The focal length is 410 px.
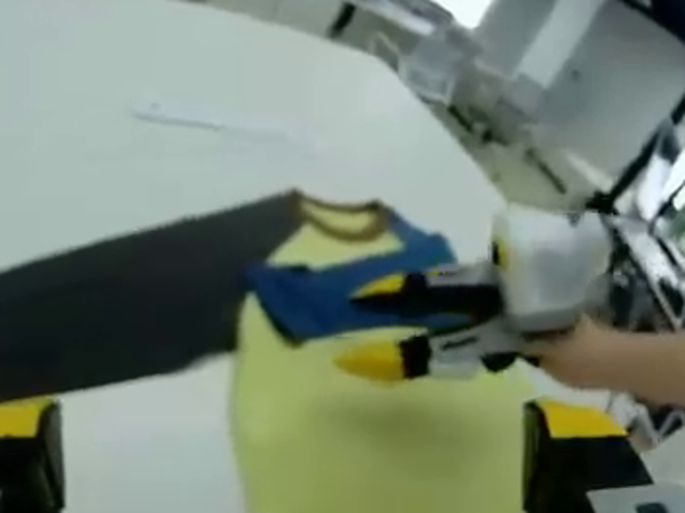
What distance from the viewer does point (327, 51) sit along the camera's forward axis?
1.005 metres

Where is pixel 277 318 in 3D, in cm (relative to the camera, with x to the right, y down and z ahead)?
(-5.4, 5.3, 34.3)

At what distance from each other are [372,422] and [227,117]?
1.421 feet

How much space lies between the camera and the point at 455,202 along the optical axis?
700 mm

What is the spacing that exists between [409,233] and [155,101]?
0.383 m

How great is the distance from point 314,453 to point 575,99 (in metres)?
5.313

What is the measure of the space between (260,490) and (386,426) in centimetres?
12.5

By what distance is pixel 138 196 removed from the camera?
0.358 metres

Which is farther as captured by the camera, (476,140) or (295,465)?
(476,140)

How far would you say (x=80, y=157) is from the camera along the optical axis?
349 mm

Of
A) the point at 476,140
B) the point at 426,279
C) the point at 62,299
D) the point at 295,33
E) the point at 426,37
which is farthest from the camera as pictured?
the point at 476,140

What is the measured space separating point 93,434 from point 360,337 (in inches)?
9.69

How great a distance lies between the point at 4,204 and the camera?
26.8 centimetres

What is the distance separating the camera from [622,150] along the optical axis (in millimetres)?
3816

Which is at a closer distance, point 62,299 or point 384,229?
point 62,299

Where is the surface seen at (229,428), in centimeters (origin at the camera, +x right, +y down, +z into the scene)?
(-7.6, 12.1, 26.2)

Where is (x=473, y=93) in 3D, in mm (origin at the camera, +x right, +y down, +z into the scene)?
(1221, -1442, 3405)

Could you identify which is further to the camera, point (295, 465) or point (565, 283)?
point (295, 465)

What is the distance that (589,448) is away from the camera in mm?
77

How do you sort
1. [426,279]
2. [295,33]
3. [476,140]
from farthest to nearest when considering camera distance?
1. [476,140]
2. [295,33]
3. [426,279]

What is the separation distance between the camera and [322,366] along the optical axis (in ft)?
1.104

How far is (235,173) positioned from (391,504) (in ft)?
1.241

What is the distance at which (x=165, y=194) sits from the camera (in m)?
0.379
